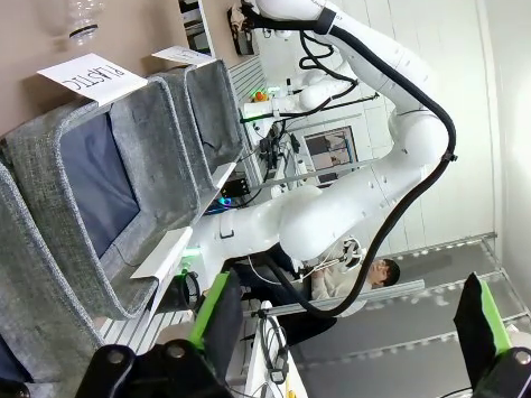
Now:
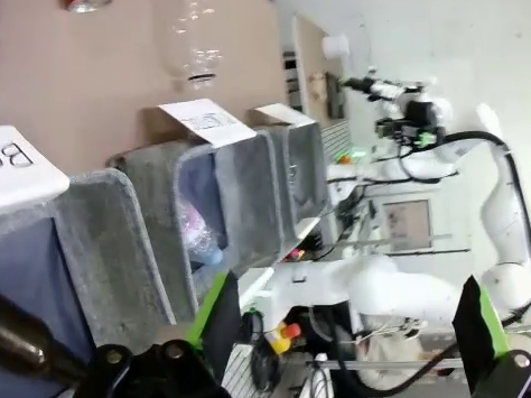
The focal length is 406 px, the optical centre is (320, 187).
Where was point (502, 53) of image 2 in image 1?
out of view
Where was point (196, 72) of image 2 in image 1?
[77, 26]
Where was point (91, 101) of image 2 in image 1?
out of view
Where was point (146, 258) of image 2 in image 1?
[39, 250]
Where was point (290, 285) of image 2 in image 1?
[218, 240]
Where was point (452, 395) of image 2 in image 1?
[402, 316]
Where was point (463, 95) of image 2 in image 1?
[374, 18]
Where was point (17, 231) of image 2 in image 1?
out of view
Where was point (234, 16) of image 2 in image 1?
out of view
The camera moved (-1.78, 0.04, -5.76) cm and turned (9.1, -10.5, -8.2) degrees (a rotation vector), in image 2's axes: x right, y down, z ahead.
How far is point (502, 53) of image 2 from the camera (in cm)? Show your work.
Match in image 1: out of view, so can't triangulate
Depth by eye ~ 320.4 cm
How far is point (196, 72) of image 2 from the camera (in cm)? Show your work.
Match in image 1: (77, 26)
Lens distortion: too large to triangulate
Depth by eye ~ 63.6 cm
